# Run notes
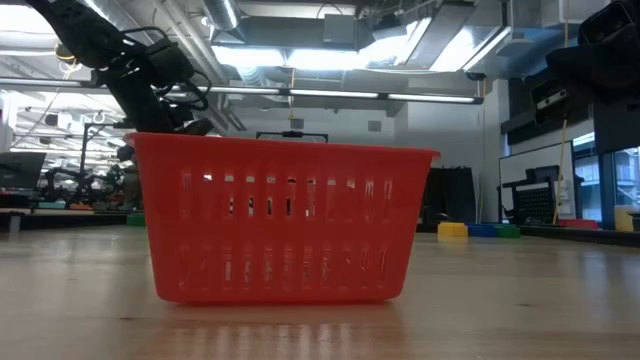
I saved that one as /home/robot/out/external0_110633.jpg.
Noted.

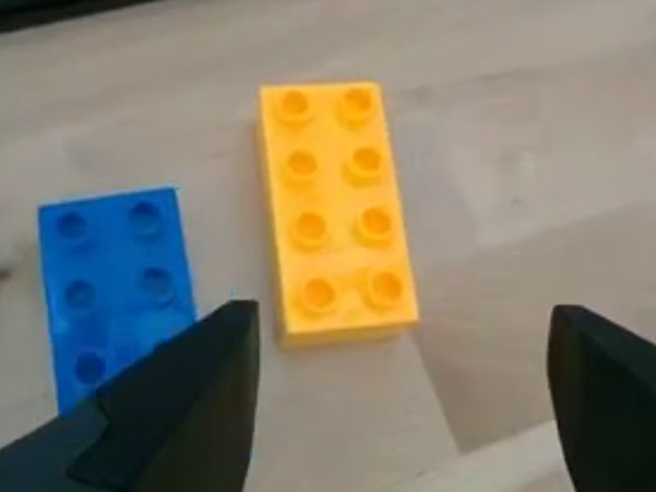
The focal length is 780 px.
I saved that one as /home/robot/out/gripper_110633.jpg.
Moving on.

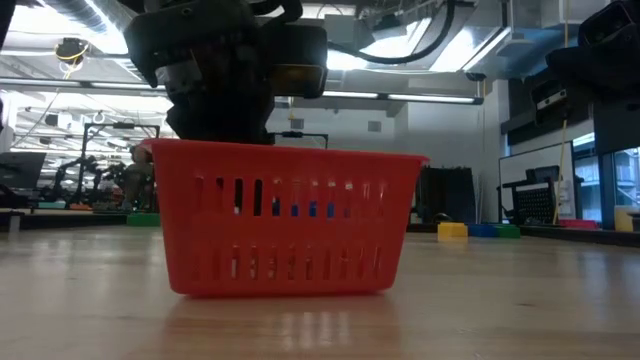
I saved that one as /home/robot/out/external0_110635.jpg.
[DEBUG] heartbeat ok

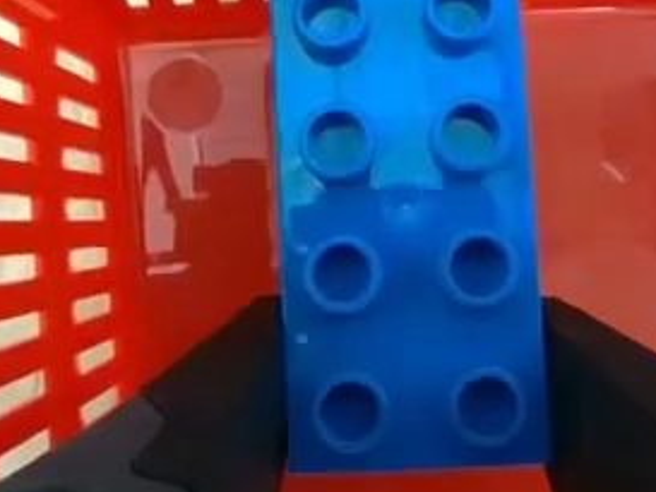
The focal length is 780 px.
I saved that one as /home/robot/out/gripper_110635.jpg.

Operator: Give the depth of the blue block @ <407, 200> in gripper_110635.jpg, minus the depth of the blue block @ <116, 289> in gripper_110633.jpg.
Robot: -7.7 cm
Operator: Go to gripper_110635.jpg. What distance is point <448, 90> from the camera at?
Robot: ~9.7 cm
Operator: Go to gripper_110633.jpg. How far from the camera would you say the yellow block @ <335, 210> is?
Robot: ~19.1 cm
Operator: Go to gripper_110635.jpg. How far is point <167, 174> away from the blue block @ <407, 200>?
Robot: ~6.2 cm
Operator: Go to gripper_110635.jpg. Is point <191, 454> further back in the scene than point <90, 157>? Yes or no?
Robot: no
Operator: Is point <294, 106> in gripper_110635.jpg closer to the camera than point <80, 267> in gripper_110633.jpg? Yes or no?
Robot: yes
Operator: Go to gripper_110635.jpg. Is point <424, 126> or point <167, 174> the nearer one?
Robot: point <424, 126>
